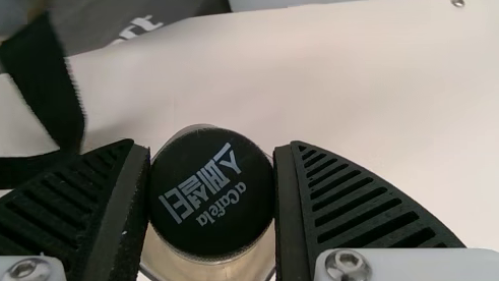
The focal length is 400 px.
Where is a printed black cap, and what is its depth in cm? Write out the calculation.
Position in the image: (210, 182)
Opposite edges: (210, 126), (210, 258)
Span in the image = 258 - 126 = 132 px
Real span: about 3.8 cm
Distance = focal length * real span / span in the image = 400 * 3.8 / 132 = 11.5 cm
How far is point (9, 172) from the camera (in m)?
0.27
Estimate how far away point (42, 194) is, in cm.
9.5
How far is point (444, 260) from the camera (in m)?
0.07
